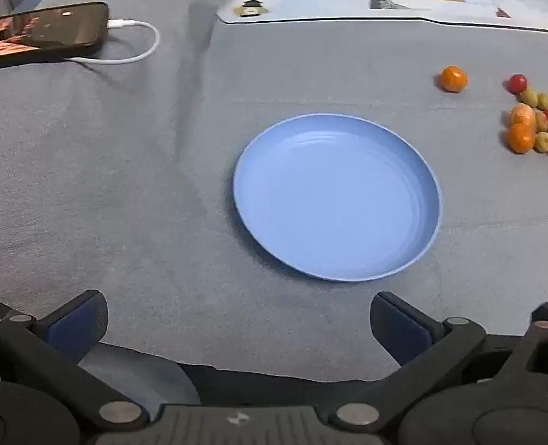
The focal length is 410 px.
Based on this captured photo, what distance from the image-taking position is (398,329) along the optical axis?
12.2 centimetres

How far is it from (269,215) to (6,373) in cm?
30.0

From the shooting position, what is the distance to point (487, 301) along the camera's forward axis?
1.102 feet

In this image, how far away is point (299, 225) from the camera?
367 millimetres

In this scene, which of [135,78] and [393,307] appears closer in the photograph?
[393,307]

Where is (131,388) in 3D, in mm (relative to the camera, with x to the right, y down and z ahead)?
(-88, 107, 232)

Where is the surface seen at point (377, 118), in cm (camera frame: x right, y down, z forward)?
(12.7, -12.4, 46.9)

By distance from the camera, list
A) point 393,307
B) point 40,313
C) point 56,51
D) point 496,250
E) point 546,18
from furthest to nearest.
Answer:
1. point 546,18
2. point 496,250
3. point 56,51
4. point 40,313
5. point 393,307

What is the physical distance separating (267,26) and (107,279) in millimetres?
487

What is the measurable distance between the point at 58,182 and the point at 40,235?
4.0 cm

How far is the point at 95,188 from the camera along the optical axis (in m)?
0.260

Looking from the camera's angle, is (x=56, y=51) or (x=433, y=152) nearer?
(x=56, y=51)

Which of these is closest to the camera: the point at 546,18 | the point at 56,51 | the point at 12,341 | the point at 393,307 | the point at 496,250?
the point at 12,341

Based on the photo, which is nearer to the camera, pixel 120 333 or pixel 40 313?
pixel 40 313

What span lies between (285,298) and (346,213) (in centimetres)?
10.2

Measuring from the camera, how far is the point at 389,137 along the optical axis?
16.20 inches

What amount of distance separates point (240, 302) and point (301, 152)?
0.570 feet

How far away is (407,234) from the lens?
36.2 centimetres

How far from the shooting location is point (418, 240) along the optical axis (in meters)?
0.354

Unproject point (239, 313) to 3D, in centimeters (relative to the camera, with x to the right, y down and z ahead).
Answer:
(-2.7, 7.3, 31.8)

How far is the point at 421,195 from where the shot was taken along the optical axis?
1.252ft

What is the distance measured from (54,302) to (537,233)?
448mm

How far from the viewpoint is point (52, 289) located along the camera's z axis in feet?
0.701
